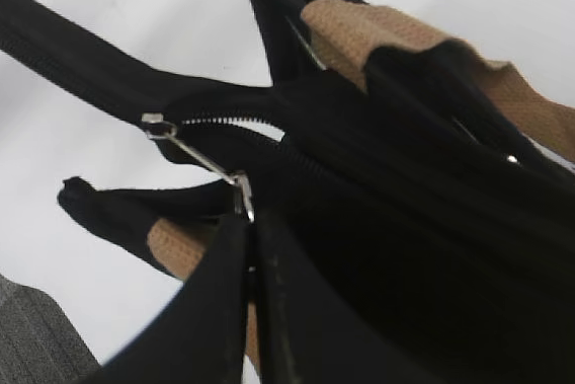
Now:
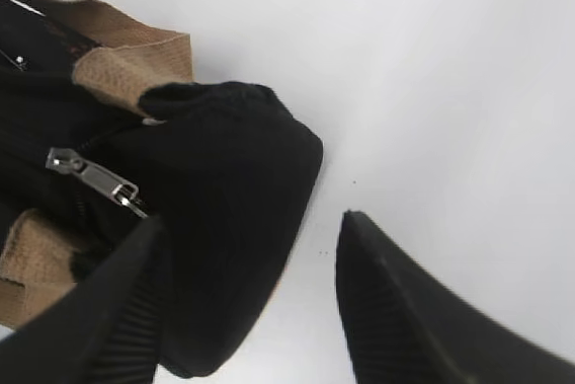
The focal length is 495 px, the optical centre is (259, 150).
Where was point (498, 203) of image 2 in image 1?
out of view
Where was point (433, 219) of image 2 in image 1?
out of view
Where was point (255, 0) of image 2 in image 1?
out of view
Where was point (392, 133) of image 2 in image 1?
out of view
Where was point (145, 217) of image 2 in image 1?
on the gripper
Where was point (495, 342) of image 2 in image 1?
on the gripper
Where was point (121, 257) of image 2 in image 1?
on the gripper
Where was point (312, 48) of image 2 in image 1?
out of view
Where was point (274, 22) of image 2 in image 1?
out of view
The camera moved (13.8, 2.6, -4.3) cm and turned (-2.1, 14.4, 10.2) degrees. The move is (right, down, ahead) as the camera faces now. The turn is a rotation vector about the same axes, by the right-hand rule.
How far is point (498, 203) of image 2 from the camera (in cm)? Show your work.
Match in image 1: out of view, so can't triangulate
Estimated depth ≈ 31.8 cm
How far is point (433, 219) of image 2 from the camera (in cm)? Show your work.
Match in image 1: out of view, so can't triangulate
Estimated depth ≈ 32.0 cm
